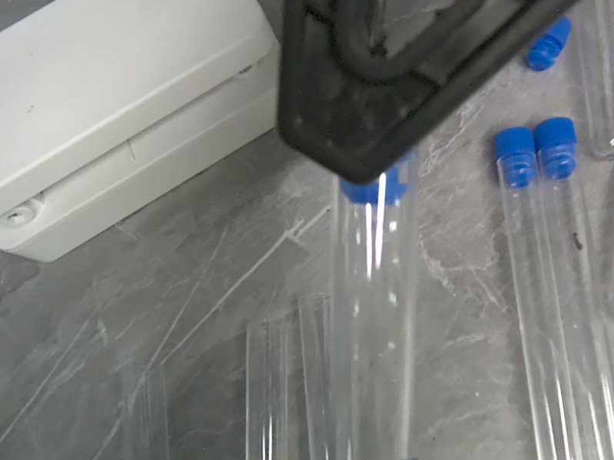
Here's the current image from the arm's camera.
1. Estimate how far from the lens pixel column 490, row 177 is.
0.203 m.
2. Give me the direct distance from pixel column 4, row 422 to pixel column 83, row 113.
0.126 m.
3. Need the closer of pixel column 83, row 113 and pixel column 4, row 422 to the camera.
Pixel column 83, row 113.
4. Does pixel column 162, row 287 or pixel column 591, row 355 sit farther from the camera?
Pixel column 162, row 287.
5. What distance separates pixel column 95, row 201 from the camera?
0.229 m.
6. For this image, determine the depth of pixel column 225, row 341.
0.218 m.
